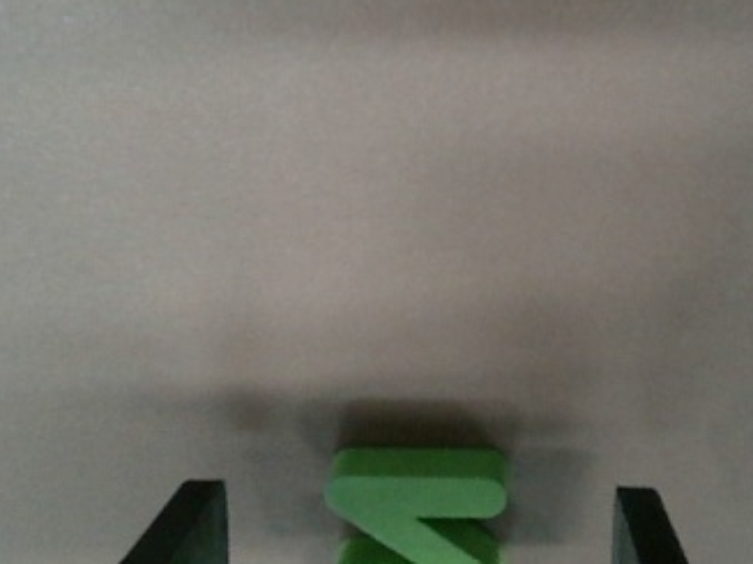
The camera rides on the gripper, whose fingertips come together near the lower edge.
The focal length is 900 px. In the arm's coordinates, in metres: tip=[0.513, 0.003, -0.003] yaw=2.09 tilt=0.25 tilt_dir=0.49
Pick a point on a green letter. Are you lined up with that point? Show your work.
Green letter: pixel (420, 523)
Where the gripper would land: (418, 547)
Gap right in the image: about 0.001 m
Gap up in the image: about 0.008 m
Image right, in the arm's axes = (cos(yaw), sin(yaw)) = (cos(2.09), sin(2.09)) = (-0.496, 0.868)
Image up, in the arm's axes = (-sin(yaw), cos(yaw)) = (-0.868, -0.496)
Move = gap right * image right + gap up * image up = 0.001 * (-0.496, 0.868) + 0.008 * (-0.868, -0.496) = (-0.007, -0.003) m
Target = tip + move = (0.513, 0.003) + (-0.007, -0.003) = (0.506, 0.000) m
Length of the move = sqrt((-0.007)^2 + (-0.003)^2) = 0.008 m
Lined up (within 0.02 m)? 0.008 < 0.02, so yes
